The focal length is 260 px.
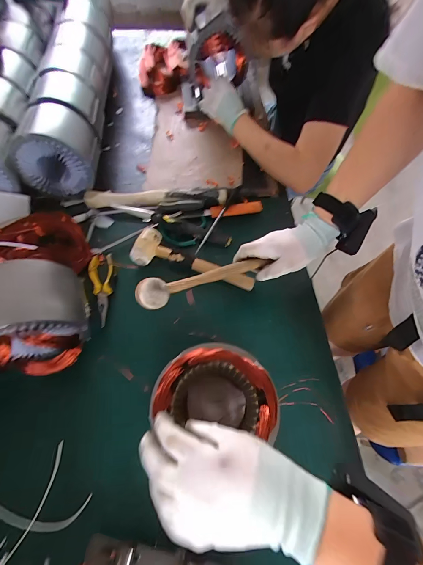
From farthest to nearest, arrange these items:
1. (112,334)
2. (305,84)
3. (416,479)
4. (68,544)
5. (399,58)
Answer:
(416,479) → (305,84) → (112,334) → (68,544) → (399,58)

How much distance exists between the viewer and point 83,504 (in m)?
0.370

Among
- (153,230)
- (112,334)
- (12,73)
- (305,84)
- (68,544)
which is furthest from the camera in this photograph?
(305,84)

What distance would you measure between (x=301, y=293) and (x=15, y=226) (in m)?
0.622

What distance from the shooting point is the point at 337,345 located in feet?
2.327

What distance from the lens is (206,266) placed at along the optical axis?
556 mm

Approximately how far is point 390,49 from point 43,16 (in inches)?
42.65

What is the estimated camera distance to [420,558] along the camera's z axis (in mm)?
179

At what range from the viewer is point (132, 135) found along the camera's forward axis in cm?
81.9

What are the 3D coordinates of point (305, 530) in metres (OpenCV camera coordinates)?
(0.074, 0.196, 0.193)

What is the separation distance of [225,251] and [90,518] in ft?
1.714

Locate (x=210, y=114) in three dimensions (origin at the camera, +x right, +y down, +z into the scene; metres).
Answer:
(-0.004, -0.464, 0.790)

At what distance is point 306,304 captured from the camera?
586 millimetres

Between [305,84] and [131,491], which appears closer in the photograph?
[131,491]

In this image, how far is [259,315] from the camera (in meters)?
0.588

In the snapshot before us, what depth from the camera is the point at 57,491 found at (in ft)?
1.228

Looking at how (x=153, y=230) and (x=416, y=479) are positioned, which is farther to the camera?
(x=416, y=479)

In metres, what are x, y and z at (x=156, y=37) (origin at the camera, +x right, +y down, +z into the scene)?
(-0.202, -0.878, 1.037)

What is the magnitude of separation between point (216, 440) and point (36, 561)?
352 millimetres

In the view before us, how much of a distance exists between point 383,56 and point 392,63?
0.039 ft

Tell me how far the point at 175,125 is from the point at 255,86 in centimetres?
35.7

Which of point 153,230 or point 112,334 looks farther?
point 153,230

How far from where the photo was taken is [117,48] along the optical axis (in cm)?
106.2
